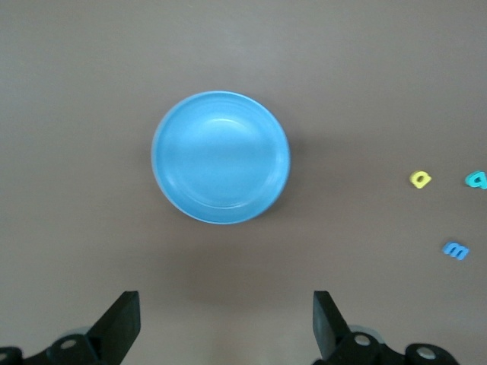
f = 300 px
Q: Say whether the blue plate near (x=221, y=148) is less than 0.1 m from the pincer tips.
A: No
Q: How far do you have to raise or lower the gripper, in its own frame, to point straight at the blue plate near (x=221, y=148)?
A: 0.093 m up
